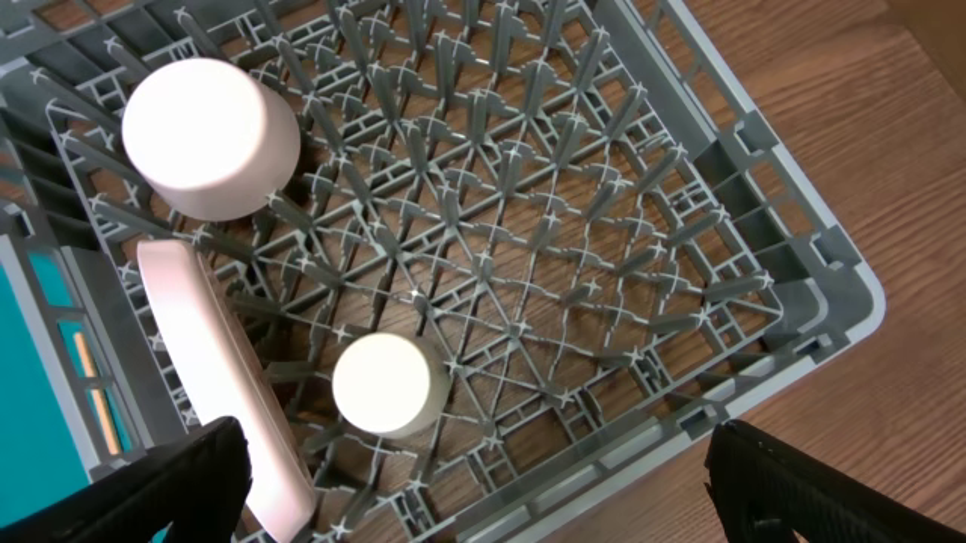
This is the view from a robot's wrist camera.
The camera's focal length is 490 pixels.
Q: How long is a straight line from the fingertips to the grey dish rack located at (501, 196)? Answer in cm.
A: 33.2
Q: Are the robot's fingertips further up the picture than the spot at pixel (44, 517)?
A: yes
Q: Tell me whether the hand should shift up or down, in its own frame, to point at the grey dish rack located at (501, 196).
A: down
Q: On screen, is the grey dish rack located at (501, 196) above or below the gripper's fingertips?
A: above
